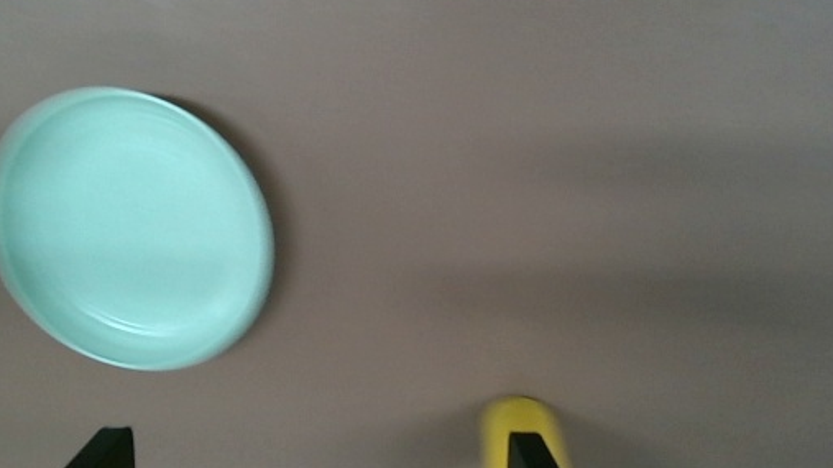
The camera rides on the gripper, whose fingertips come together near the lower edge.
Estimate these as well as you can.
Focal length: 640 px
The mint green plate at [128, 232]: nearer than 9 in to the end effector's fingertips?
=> nope
